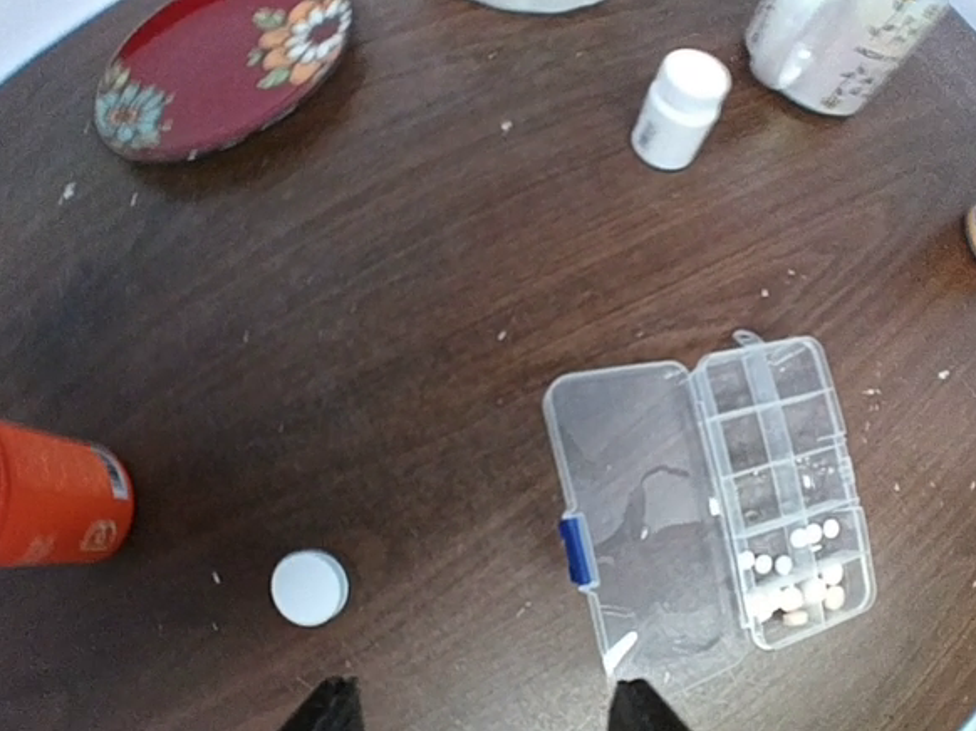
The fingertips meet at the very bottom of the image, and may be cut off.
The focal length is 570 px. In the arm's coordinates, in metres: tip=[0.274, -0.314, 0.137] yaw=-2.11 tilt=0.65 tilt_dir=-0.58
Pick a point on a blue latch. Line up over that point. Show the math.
Blue latch: pixel (572, 525)
Spot straight below the gripper: (479, 618)
Error right in the image ≈ 0.033 m
Error up in the image ≈ 0.037 m
Image right, in the arm's axes = (cos(yaw), sin(yaw)) = (cos(-2.11), sin(-2.11)) = (-0.513, -0.858)
Image up, in the arm's axes = (-sin(yaw), cos(yaw)) = (0.858, -0.513)
Move = error right · image right + error up · image up = 0.033 · (-0.513, -0.858) + 0.037 · (0.858, -0.513) = (0.015, -0.047) m
New position = tip + move = (0.274, -0.314) + (0.015, -0.047) = (0.289, -0.361) m
Length of the move = √(0.015² + (-0.047)²) = 0.049 m
Already lined up (within 0.02 m)? 0.049 ≥ 0.02, so no
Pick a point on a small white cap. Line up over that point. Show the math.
Small white cap: pixel (311, 587)
Spot straight below the gripper: (479, 618)
Error right in the image ≈ -0.065 m
Error up in the image ≈ 0.011 m
Image right, in the arm's axes = (cos(yaw), sin(yaw)) = (cos(-2.11), sin(-2.11)) = (-0.513, -0.858)
Image up, in the arm's axes = (-sin(yaw), cos(yaw)) = (0.858, -0.513)
Move = error right · image right + error up · image up = -0.065 · (-0.513, -0.858) + 0.011 · (0.858, -0.513) = (0.043, 0.050) m
New position = tip + move = (0.274, -0.314) + (0.043, 0.050) = (0.317, -0.264) m
Length of the move = √(0.043² + 0.050²) = 0.066 m
Already lined up (within 0.02 m)? 0.066 ≥ 0.02, so no
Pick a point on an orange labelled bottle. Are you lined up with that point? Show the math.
Orange labelled bottle: pixel (20, 498)
Spot straight below the gripper: (479, 618)
Error right in the image ≈ -0.154 m
Error up in the image ≈ 0.036 m
Image right, in the arm's axes = (cos(yaw), sin(yaw)) = (cos(-2.11), sin(-2.11)) = (-0.513, -0.858)
Image up, in the arm's axes = (-sin(yaw), cos(yaw)) = (0.858, -0.513)
Move = error right · image right + error up · image up = -0.154 · (-0.513, -0.858) + 0.036 · (0.858, -0.513) = (0.110, 0.114) m
New position = tip + move = (0.274, -0.314) + (0.110, 0.114) = (0.384, -0.200) m
Length of the move = √(0.110² + 0.114²) = 0.158 m
Lined up (within 0.02 m)? 0.158 ≥ 0.02, so no
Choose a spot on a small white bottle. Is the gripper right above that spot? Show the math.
Small white bottle: pixel (685, 101)
Spot straight below the gripper: (479, 618)
Error right in the image ≈ 0.087 m
Error up in the image ≈ 0.209 m
Image right, in the arm's axes = (cos(yaw), sin(yaw)) = (cos(-2.11), sin(-2.11)) = (-0.513, -0.858)
Image up, in the arm's axes = (-sin(yaw), cos(yaw)) = (0.858, -0.513)
Move = error right · image right + error up · image up = 0.087 · (-0.513, -0.858) + 0.209 · (0.858, -0.513) = (0.135, -0.182) m
New position = tip + move = (0.274, -0.314) + (0.135, -0.182) = (0.409, -0.496) m
Length of the move = √(0.135² + (-0.182)²) = 0.227 m
Lined up (within 0.02 m)? 0.227 ≥ 0.02, so no
